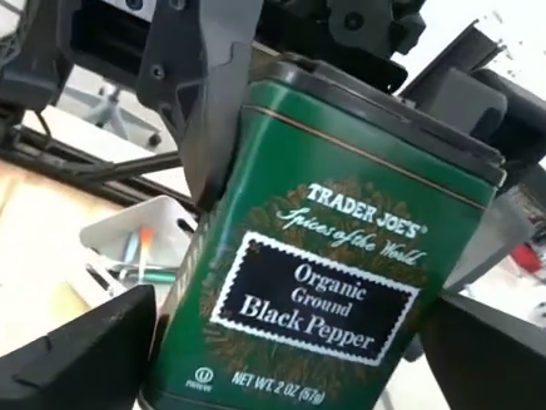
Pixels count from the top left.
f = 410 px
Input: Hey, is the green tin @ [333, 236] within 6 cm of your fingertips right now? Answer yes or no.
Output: yes
